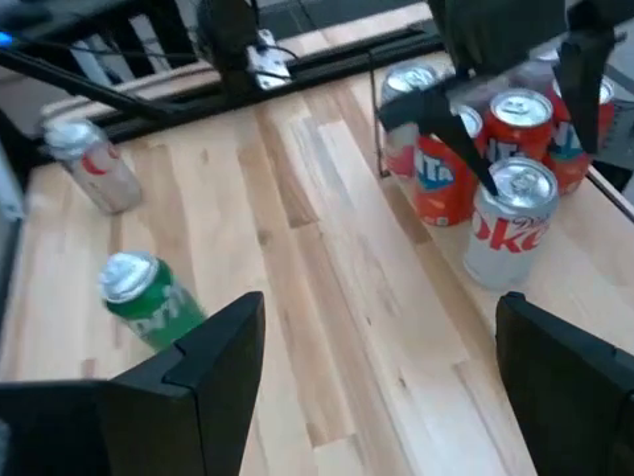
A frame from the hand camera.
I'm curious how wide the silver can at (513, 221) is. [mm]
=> 63 millimetres
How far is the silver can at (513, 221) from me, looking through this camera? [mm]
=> 347 millimetres
